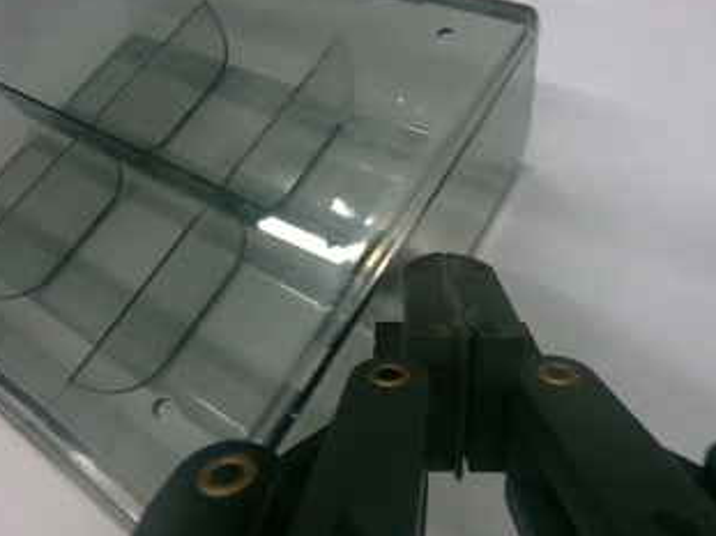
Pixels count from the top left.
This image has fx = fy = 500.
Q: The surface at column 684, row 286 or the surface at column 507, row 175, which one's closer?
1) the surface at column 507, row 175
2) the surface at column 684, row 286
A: 2
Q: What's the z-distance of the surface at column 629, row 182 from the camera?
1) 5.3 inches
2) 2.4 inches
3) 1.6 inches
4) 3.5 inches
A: 1
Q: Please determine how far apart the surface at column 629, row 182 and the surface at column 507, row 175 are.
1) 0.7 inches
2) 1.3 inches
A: 2
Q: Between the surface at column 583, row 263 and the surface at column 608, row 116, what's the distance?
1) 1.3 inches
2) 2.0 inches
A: 2
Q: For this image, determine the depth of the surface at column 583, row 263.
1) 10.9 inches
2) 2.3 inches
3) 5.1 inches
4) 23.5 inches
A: 3
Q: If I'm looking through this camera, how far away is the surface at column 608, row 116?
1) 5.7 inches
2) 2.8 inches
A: 1
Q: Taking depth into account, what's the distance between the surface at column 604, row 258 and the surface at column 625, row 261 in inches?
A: 0.2 inches.
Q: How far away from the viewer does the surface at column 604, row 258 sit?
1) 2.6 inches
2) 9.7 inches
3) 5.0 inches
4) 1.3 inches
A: 3
